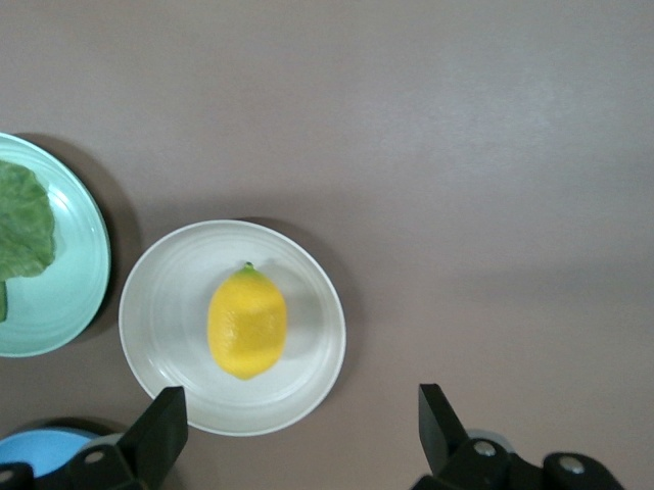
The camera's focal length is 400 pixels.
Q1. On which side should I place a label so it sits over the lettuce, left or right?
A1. left

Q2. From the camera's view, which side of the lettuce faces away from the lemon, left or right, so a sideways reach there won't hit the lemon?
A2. left

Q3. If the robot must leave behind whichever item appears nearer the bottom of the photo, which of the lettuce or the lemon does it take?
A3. the lettuce

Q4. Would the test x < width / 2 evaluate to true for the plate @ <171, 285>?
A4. yes

